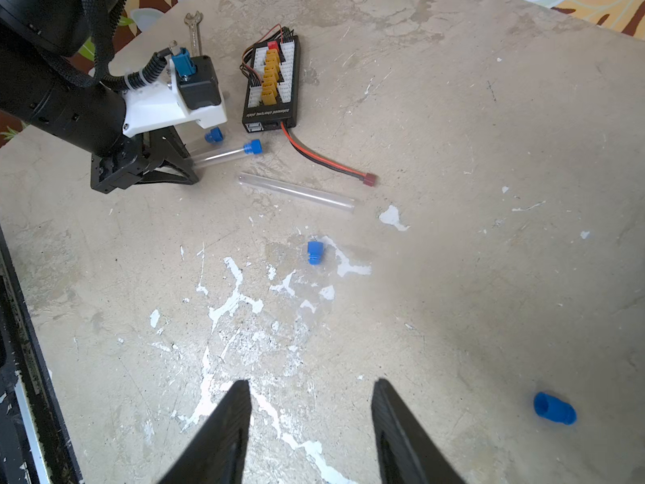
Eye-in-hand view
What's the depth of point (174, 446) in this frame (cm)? 24.2 cm or so.
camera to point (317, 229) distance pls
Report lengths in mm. It's roughly 292 mm from the lens.
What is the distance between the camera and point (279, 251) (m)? I'd estimate 0.290 m.
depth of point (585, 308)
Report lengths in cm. Around 23.2 cm.
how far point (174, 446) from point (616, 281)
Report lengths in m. Estimated: 0.404 m.
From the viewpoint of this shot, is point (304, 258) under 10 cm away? no
